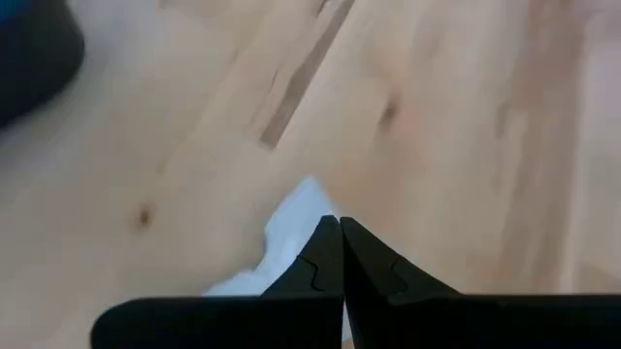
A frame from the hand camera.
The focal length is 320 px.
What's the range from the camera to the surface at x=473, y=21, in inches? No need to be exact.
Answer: I'd say 9 inches.
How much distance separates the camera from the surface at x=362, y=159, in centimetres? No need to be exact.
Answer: Estimated at 18 centimetres.
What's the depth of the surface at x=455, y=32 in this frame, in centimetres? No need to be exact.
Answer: Roughly 23 centimetres from the viewpoint.
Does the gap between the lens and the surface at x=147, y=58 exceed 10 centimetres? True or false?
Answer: True
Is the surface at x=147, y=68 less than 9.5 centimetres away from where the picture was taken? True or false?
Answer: False
